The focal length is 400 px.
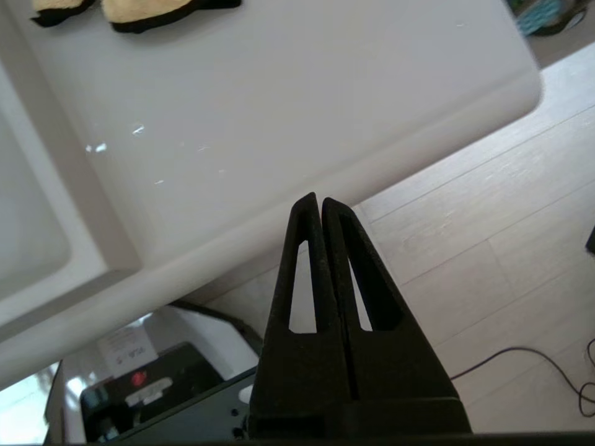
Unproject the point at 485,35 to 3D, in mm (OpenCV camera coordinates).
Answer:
(162, -162, 344)

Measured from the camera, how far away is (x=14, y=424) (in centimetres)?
102.0

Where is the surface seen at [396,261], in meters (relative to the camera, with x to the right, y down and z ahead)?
(0.291, 0.115, 1.183)

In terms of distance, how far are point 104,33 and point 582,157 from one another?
1340 millimetres

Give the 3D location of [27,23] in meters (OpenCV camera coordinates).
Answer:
(-0.226, -0.166, 0.329)

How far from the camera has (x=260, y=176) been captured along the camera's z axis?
333 millimetres

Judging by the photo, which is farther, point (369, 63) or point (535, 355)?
point (535, 355)

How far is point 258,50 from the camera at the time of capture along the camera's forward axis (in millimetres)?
338

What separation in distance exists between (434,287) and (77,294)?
1063mm

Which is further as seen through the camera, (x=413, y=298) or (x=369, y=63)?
(x=413, y=298)

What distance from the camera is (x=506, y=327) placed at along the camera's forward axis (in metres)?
1.177

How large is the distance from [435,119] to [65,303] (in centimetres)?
33.1

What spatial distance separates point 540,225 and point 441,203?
0.997 ft

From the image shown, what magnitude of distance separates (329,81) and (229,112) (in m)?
0.089

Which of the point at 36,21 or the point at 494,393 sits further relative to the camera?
the point at 494,393

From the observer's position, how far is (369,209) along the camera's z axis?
119.0cm

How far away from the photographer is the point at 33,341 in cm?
31.8

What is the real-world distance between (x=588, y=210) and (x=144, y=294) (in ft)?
4.356

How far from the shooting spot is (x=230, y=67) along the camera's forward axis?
336mm

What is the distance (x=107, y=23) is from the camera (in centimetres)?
33.2

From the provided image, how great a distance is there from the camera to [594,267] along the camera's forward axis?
1.189 metres
